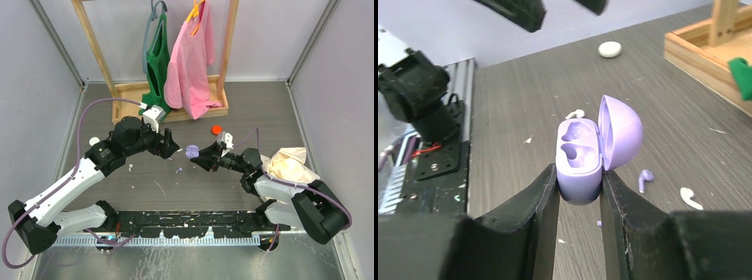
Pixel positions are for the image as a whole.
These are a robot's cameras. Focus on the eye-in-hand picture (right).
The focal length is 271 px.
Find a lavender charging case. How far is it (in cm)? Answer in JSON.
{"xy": [579, 158], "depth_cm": 12.0}
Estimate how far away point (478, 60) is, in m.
0.721
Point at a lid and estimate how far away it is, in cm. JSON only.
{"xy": [622, 131], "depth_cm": 11.1}
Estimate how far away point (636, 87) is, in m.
0.502
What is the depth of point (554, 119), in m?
0.474
